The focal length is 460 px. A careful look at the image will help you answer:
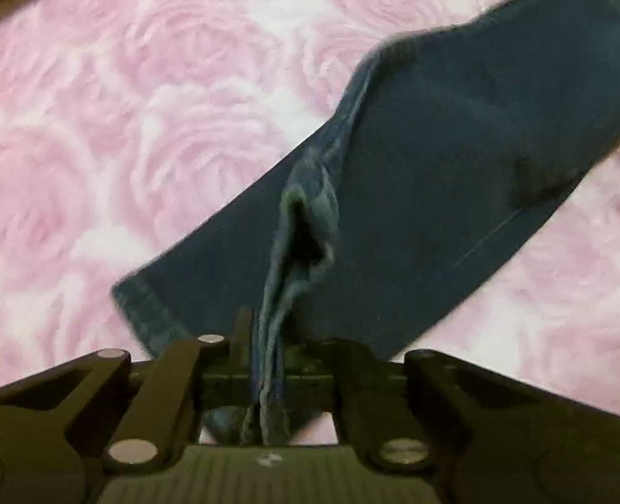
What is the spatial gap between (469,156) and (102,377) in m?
0.318

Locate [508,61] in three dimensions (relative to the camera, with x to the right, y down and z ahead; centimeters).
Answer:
(19.6, -18.0, 39.3)

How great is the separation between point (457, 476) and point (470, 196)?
0.973 ft

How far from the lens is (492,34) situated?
0.404 m

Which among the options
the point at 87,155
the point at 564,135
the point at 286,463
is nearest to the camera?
the point at 286,463

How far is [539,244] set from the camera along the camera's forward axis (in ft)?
1.109

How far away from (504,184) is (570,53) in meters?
0.228

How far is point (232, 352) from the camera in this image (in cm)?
11.1

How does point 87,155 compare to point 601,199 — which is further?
point 601,199

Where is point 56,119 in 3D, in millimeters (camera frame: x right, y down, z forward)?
(-181, -93, 287)

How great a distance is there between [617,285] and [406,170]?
0.742 ft

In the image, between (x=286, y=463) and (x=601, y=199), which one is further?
(x=601, y=199)

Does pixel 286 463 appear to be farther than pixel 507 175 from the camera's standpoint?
No

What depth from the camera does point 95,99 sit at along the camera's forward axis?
0.299m

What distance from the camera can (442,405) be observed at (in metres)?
0.079

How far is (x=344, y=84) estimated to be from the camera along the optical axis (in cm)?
34.8

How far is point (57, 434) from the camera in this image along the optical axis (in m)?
0.061

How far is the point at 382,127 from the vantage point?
332mm

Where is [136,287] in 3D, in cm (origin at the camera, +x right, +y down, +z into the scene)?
(-10.3, 2.3, 26.3)

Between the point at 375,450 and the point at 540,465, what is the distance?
0.026 meters

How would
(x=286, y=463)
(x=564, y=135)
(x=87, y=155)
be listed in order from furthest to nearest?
(x=564, y=135), (x=87, y=155), (x=286, y=463)

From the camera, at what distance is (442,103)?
0.353 meters

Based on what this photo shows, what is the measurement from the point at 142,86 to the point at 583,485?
343mm
